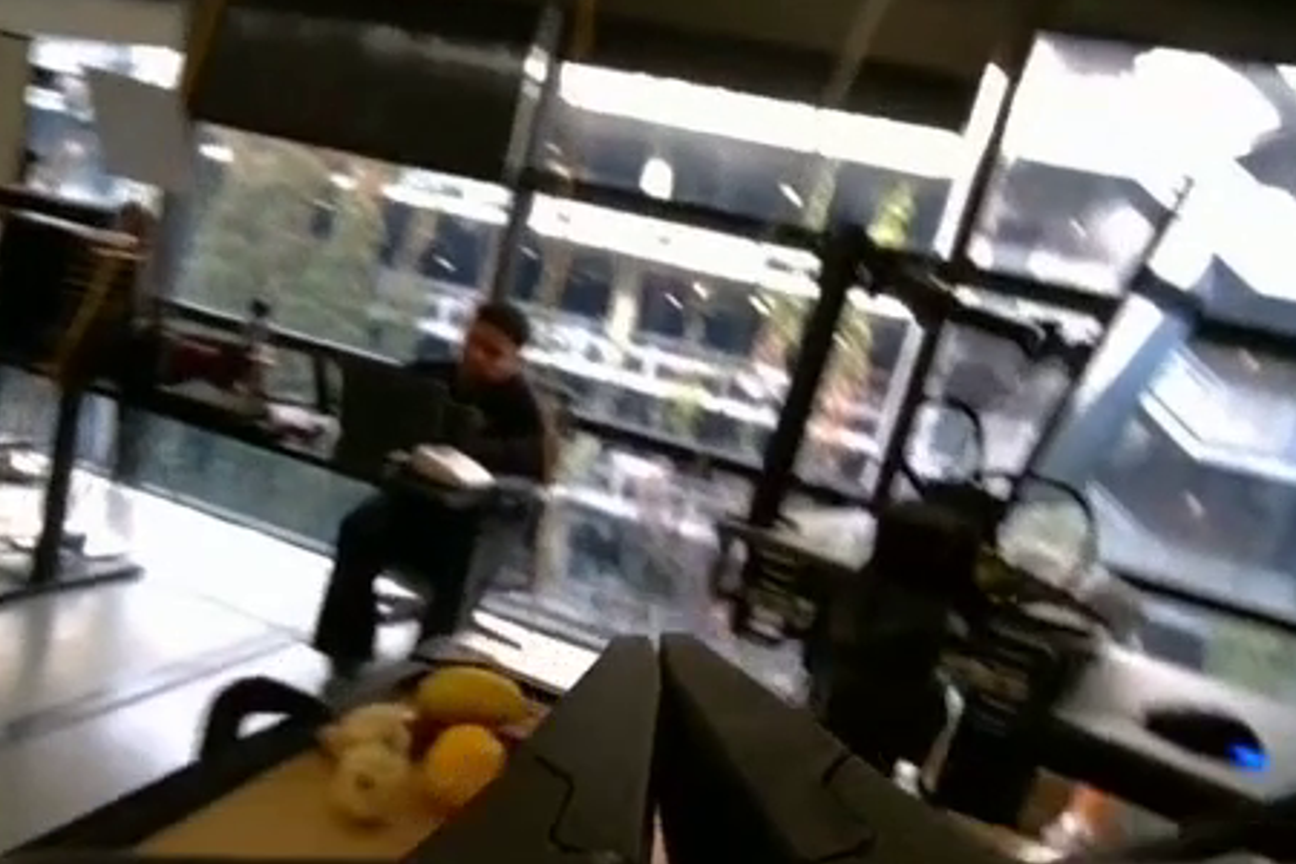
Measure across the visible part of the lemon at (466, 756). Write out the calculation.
True size ~ 5.9 cm
Edges: (427, 796), (490, 733)
Size in pixels = sqrt((490 - 427)**2 + (796 - 733)**2) = 89 px
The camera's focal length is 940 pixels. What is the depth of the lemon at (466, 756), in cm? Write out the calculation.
Depth = focal length * true size / size in pixels = 940 * 5.9 / 89 = 62.3 cm
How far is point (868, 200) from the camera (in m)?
3.005
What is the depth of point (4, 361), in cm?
231.7
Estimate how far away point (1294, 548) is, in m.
3.000
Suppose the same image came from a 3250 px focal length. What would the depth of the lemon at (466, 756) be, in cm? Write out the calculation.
Depth = focal length * true size / size in pixels = 3250 * 5.9 / 89 = 215.4 cm
